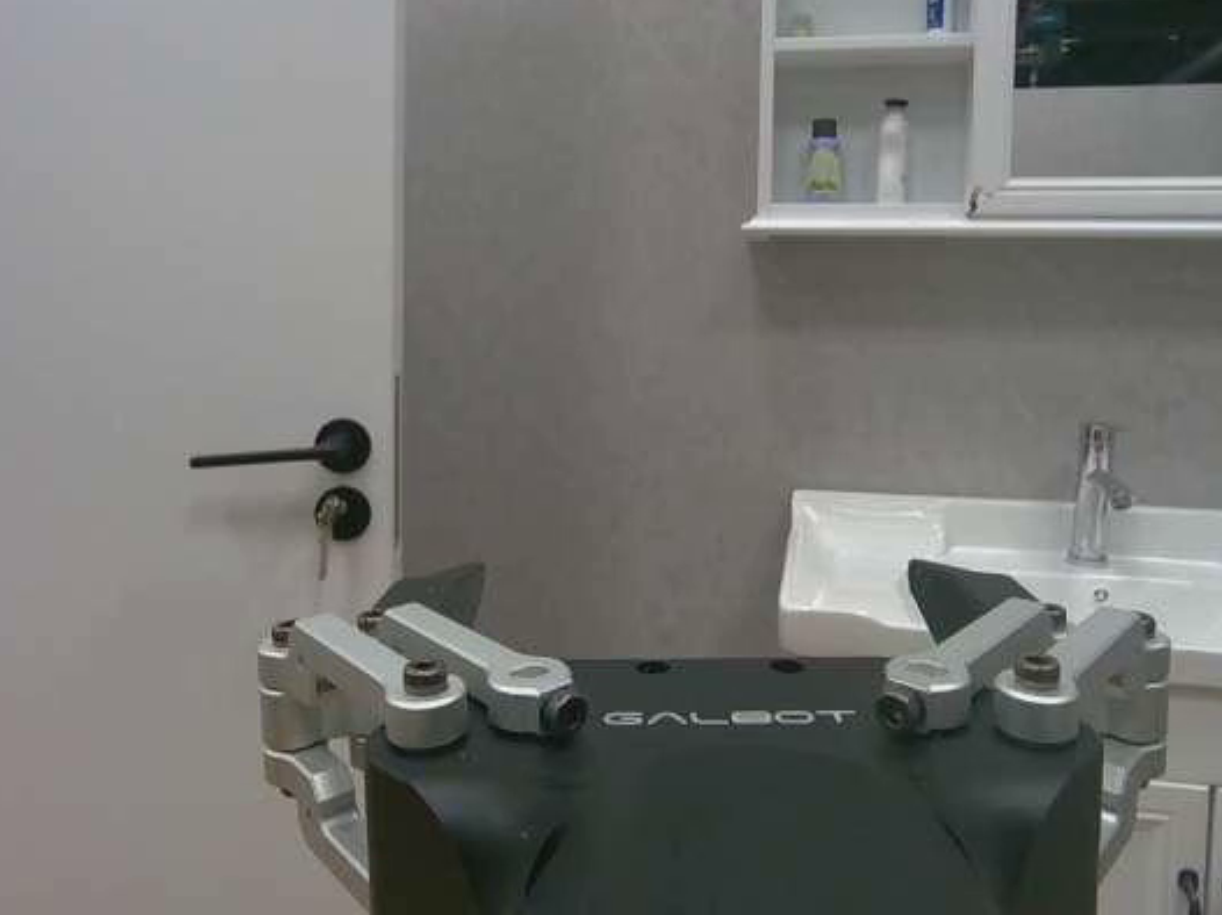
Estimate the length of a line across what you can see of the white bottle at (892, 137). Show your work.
Actual size ≈ 6.3 cm
Edge pixels: (892, 101), (892, 203)
Apparent size = 203 - 101 = 102 px
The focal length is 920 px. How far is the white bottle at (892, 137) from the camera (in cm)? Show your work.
Distance from the camera = focal length × actual size / apparent size = 920 × 6.3 / 102 = 56.8 cm
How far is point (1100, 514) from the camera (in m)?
0.56
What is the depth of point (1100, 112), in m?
0.56
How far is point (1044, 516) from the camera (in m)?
0.61
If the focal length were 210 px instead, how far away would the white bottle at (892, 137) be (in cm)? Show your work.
Distance from the camera = focal length × actual size / apparent size = 210 × 6.3 / 102 = 13.0 cm
